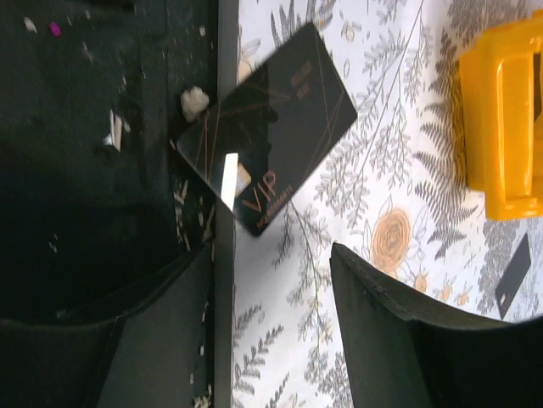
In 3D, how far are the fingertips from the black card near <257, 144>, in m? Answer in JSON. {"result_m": 0.047}
